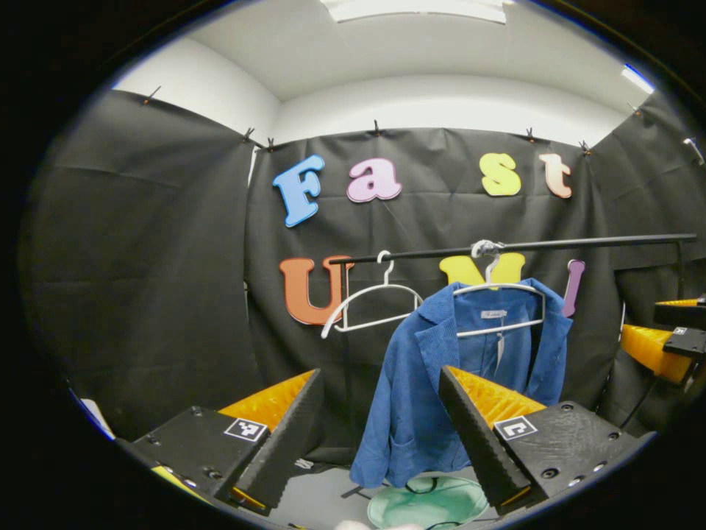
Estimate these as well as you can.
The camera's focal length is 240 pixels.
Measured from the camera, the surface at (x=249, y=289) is 912 millimeters away.
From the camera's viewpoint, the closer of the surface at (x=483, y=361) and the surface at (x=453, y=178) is the surface at (x=483, y=361).
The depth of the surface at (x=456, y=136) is 770 millimeters.
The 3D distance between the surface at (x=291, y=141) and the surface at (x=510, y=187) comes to 977 millimeters.
